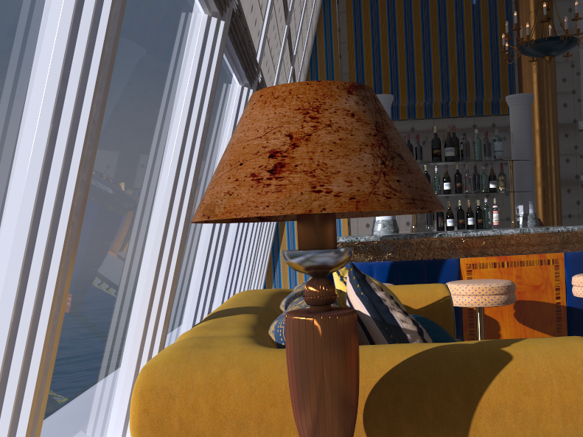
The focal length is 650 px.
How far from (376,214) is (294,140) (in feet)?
1.28

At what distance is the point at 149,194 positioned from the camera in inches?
801

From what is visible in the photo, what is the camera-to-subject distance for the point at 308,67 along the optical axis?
10773 mm

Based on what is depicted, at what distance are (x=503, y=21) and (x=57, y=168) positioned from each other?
1019 cm

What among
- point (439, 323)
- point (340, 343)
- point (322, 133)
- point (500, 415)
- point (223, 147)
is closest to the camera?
point (322, 133)

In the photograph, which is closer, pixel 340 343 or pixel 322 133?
pixel 322 133

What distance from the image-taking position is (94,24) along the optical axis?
1.71 meters

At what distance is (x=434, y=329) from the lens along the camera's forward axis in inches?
80.1

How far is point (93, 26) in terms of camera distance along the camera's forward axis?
1.71 m

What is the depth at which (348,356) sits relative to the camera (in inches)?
43.6

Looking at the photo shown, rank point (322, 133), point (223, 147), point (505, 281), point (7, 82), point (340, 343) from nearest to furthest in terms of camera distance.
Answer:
1. point (322, 133)
2. point (340, 343)
3. point (505, 281)
4. point (223, 147)
5. point (7, 82)

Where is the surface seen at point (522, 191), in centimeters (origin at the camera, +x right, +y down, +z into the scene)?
(196, -23, 553)

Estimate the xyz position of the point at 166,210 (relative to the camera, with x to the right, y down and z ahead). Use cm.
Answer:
(-61, -4, 318)

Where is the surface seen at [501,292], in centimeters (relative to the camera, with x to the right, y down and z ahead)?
(112, 39, 346)

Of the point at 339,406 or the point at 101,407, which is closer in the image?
the point at 339,406

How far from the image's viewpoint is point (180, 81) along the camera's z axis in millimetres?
2648

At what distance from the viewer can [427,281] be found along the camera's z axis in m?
4.04

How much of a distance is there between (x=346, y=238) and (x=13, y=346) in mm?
2633

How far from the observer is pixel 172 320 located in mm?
20407

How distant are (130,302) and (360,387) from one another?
64.0ft

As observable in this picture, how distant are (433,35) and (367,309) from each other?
957 cm

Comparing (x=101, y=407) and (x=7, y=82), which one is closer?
(x=101, y=407)

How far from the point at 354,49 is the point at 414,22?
1.05 meters
